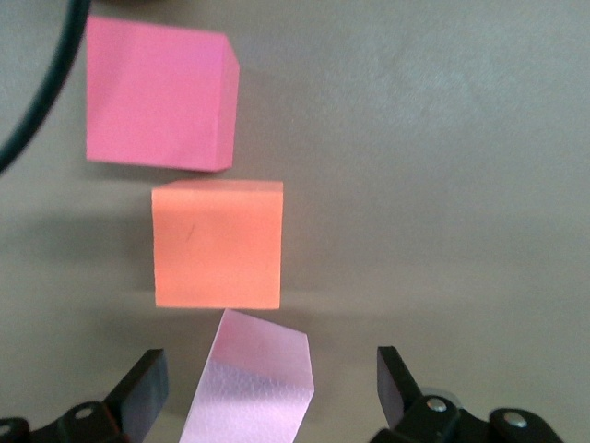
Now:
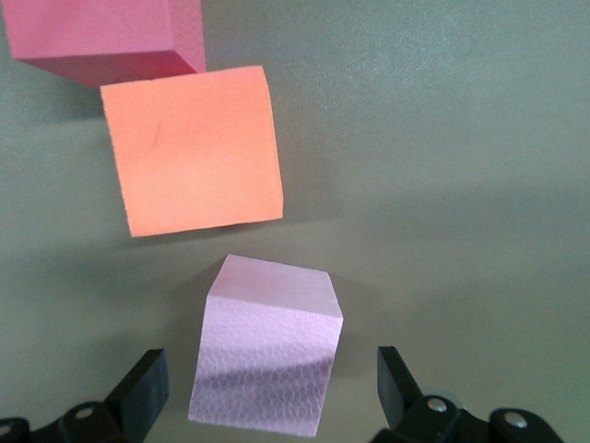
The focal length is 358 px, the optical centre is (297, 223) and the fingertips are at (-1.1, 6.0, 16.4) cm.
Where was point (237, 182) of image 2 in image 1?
[247, 277]
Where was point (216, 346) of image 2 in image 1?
[208, 398]
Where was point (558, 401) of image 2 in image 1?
out of view
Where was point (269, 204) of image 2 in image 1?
[270, 297]
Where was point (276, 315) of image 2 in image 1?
[261, 382]
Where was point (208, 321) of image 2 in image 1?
[205, 378]
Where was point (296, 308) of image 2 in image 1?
[278, 378]
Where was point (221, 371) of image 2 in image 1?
[210, 419]
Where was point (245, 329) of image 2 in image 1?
[235, 389]
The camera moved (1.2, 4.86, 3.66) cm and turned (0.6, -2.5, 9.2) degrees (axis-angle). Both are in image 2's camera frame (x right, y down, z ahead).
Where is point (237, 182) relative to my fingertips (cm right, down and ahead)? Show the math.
In image 1: (247, 277)
Lens distortion: small
Without the rotation = (247, 277) rotated by (-0.6, 2.5, -9.2) degrees = (272, 287)
Parallax in y = 287 - 182 = 105 px
Pixels from centre = 287 - 223 = 64 px
Depth = (focal length * move down - pixels from centre * move ahead) / parallax = (358 * 4.86 - 64 * 3.66) / 105 = (1739.88 - 234.24) / 105 = 1505.64 / 105 = 14.3 cm
Right of the camera = (x - centre x) * depth / focal length = (237 - 297) * 14.3 / 358 = -2.4 cm
Down from the camera = (y - centre y) * depth / focal length = (182 - 223) * 14.3 / 358 = -1.6 cm
Offset = (right, down, depth) - fingertips = (-2.4, -1.6, 14.3) - (-1.1, 6.0, 16.4) = (-1.3, -7.6, -2.1) cm
Between the fingers? no
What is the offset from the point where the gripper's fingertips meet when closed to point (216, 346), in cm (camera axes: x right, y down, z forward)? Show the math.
In image 1: (208, 398)
Lens distortion: small
Without the rotation = (208, 398) rotated by (-0.6, 2.5, -9.2) degrees = (253, 412)
Parallax in y = 412 - 346 = 66 px
Pixels from centre = 412 - 223 = 189 px
Depth = (focal length * move down - pixels from centre * move ahead) / parallax = (358 * 4.86 - 189 * 3.66) / 66 = (1739.88 - 691.74) / 66 = 1048.14 / 66 = 15.9 cm
Right of the camera = (x - centre x) * depth / focal length = (216 - 297) * 15.9 / 358 = -3.6 cm
Down from the camera = (y - centre y) * depth / focal length = (346 - 223) * 15.9 / 358 = 5.5 cm
Offset = (right, down, depth) - fingertips = (-3.6, 5.5, 15.9) - (-1.1, 6.0, 16.4) = (-2.5, -0.5, -0.5) cm
Between the fingers? maybe
